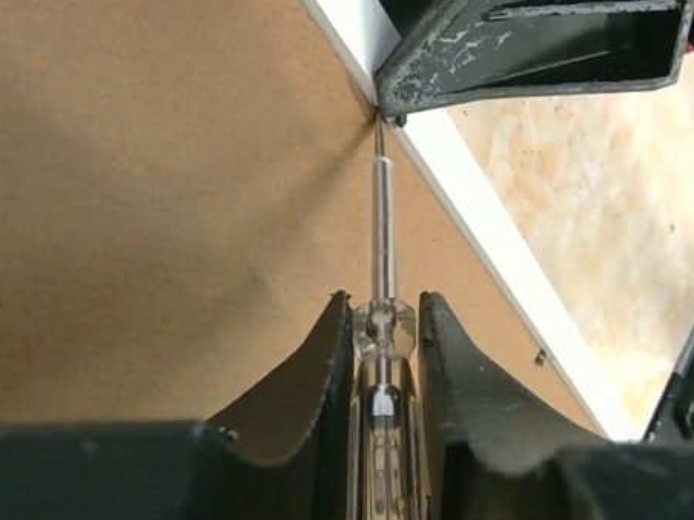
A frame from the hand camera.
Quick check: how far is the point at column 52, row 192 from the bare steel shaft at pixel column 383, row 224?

7.4cm

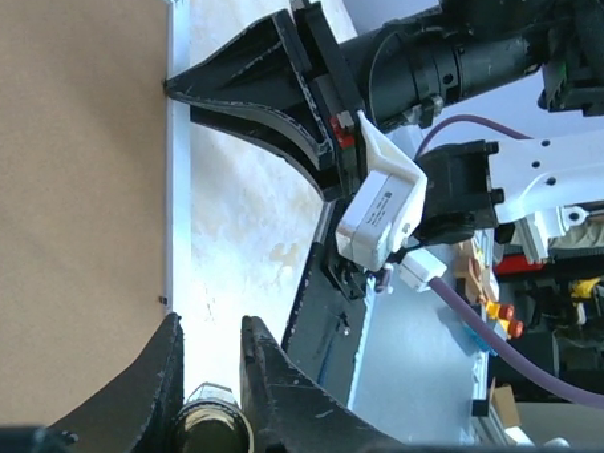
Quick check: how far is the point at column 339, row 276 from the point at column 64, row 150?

34.4cm

